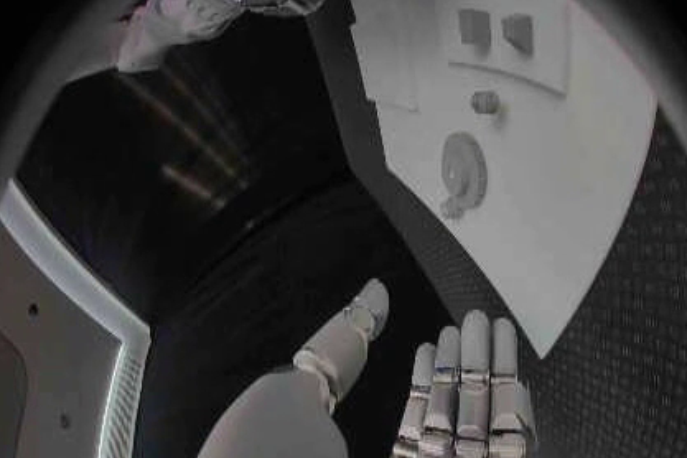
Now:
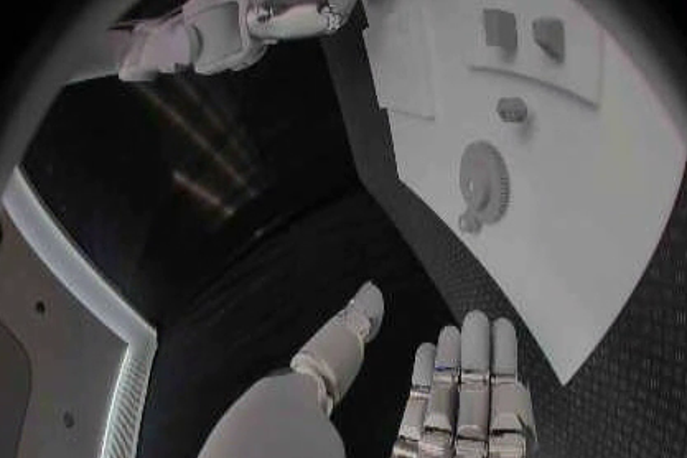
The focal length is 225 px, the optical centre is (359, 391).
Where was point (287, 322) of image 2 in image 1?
[280, 312]
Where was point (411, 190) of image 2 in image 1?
[398, 178]
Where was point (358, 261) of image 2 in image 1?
[350, 250]
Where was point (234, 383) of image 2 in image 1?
[229, 375]
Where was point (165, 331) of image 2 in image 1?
[159, 328]
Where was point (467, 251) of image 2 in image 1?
[451, 236]
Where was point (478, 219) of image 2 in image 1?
[459, 206]
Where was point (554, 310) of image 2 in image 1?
[531, 289]
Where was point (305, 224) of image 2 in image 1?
[297, 215]
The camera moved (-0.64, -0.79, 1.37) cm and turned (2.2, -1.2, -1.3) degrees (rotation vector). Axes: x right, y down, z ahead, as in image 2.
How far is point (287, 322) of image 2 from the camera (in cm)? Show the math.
Same point in image 1: (280, 312)
Lens distortion: too large to triangulate
Depth by eye: about 122.2 cm
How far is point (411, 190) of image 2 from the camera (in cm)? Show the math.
Same point in image 1: (398, 178)
Lens distortion: too large to triangulate
Depth by eye: about 34.1 cm
